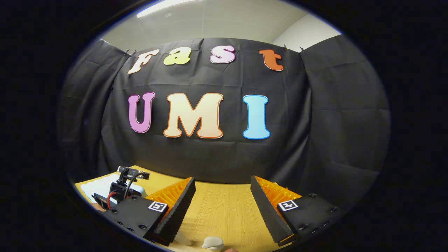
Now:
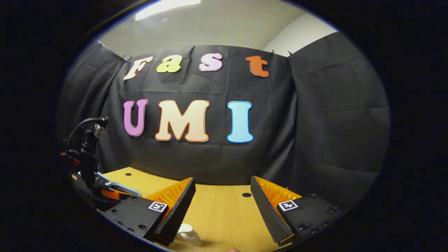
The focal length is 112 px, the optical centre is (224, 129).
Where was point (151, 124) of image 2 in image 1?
[158, 120]
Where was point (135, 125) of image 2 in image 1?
[141, 121]
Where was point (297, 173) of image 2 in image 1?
[309, 171]
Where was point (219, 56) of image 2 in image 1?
[231, 48]
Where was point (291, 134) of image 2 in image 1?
[305, 131]
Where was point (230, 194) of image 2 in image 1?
[243, 193]
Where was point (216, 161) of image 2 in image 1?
[230, 159]
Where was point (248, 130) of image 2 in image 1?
[265, 126]
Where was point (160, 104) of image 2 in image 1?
[168, 97]
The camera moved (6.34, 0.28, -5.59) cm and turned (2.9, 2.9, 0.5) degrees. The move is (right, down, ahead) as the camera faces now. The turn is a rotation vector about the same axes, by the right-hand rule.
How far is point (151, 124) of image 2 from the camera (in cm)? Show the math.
Match in image 1: (158, 120)
Lens distortion: too large to triangulate
Depth ≈ 72.3 cm
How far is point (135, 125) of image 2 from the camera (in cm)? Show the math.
Match in image 1: (141, 121)
Lens distortion: too large to triangulate
Depth ≈ 70.2 cm
